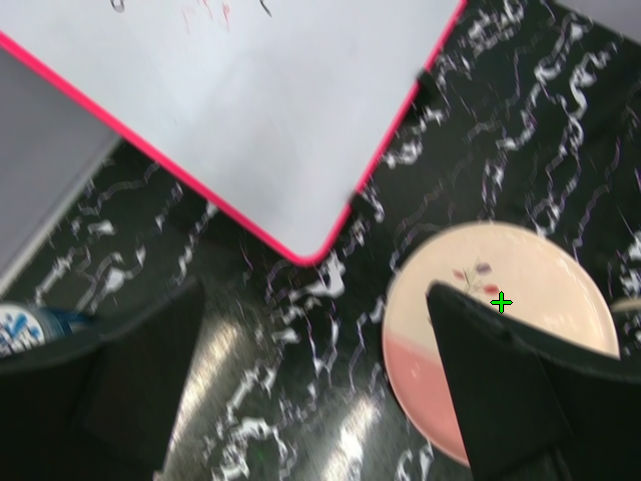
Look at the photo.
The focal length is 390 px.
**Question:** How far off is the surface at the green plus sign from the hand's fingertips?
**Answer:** roughly 26 cm

